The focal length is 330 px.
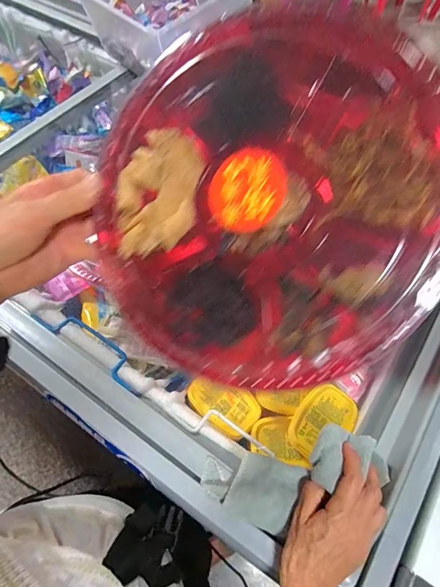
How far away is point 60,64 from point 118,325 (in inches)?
36.19

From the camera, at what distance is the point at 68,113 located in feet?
2.537

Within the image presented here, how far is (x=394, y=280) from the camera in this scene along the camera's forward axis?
209 millimetres

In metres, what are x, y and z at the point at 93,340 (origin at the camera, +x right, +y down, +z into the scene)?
(-0.215, 0.085, 0.578)

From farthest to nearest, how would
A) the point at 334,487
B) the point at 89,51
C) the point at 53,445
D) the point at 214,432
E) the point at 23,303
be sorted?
the point at 53,445 → the point at 89,51 → the point at 23,303 → the point at 214,432 → the point at 334,487

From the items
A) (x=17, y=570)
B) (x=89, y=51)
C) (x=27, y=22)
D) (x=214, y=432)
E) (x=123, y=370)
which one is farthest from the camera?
(x=27, y=22)

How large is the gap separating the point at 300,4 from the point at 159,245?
0.598 ft

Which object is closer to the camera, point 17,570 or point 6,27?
point 17,570

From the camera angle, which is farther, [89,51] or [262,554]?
[89,51]

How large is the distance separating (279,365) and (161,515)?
0.285 metres

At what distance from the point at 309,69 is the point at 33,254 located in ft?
0.792

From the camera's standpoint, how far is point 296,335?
228 millimetres

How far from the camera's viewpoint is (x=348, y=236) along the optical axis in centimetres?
22.0

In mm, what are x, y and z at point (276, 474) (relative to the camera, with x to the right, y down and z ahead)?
(67, 214, 375)

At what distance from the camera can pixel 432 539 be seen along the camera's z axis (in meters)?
0.383

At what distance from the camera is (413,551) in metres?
0.376

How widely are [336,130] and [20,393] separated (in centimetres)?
151.5

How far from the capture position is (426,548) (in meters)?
0.378

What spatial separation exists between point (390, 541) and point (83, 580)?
31.6 centimetres

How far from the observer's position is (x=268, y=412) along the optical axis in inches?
21.75

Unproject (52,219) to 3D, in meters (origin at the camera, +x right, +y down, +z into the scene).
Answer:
(-0.126, -0.055, 0.263)

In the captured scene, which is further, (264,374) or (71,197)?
(71,197)

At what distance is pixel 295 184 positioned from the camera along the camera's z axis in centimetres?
22.9
